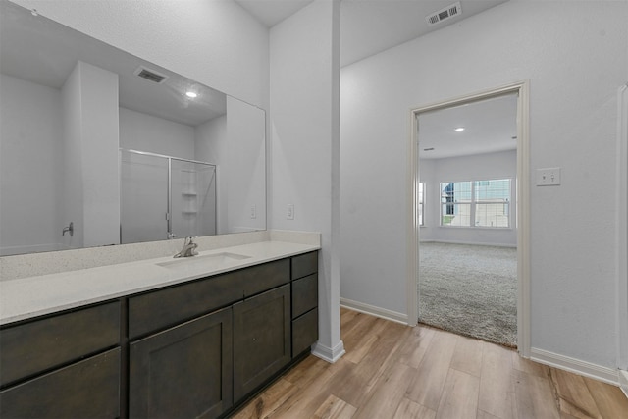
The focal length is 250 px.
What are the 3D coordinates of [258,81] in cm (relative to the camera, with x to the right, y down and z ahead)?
(-49, -112, 217)

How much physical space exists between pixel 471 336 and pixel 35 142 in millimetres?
3197

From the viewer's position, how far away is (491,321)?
2428 mm

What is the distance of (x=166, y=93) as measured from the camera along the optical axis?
163 cm

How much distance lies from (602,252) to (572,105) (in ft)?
3.32

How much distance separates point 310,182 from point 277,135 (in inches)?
22.2

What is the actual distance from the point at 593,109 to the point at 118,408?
9.91 feet

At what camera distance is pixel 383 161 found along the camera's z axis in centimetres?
255

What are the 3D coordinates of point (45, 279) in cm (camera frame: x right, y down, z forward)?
(-117, 30, 108)

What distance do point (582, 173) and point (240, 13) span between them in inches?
110

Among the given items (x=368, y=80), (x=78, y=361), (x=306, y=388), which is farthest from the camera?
(x=368, y=80)

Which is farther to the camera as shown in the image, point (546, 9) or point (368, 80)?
point (368, 80)

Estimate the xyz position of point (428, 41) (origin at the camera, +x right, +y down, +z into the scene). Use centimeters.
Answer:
(107, -157, 232)

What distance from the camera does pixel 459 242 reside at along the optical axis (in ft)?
25.8

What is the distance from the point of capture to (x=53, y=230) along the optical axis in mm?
1204

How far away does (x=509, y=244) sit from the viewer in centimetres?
706

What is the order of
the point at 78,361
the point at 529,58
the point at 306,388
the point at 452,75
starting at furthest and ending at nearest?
the point at 452,75, the point at 529,58, the point at 306,388, the point at 78,361

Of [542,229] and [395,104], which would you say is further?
[395,104]

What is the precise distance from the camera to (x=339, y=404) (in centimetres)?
143

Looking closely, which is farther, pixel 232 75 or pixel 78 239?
pixel 232 75

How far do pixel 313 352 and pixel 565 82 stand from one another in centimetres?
268

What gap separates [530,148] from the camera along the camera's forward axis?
72.9 inches

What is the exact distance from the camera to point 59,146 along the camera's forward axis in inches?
47.9
